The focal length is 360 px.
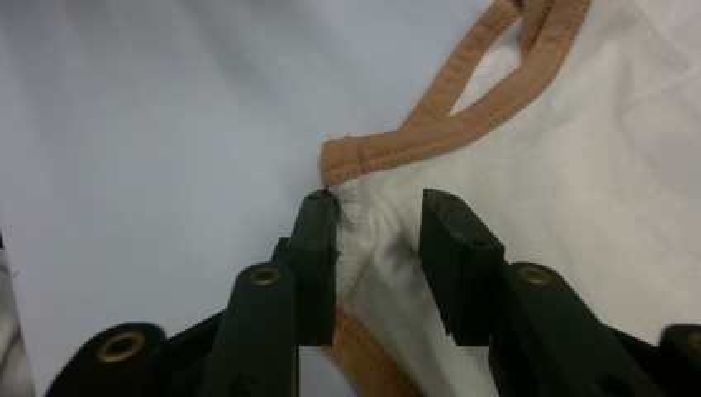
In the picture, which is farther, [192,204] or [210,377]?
[192,204]

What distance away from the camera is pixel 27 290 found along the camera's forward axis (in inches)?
4.04

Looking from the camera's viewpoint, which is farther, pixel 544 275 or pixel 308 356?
pixel 308 356

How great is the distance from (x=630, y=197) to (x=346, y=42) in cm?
11.1

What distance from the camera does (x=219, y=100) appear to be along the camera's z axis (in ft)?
0.414

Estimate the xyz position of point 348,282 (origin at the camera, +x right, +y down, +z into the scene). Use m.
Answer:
(0.000, 0.021, 0.092)

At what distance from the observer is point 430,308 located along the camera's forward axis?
0.090 m

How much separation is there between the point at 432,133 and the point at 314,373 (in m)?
0.072

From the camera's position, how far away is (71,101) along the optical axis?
12.5 cm

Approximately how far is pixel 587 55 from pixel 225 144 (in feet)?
0.424

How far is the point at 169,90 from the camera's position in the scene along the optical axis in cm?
12.7

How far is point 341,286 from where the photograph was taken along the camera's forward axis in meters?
0.092

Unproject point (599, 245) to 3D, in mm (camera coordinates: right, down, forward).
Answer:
(75, 14, 106)

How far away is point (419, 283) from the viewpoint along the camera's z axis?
0.092 m

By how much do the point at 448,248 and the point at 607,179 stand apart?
79mm

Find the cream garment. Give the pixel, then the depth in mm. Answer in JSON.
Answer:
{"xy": [596, 149], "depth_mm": 118}

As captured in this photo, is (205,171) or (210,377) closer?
(210,377)

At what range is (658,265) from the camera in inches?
4.25
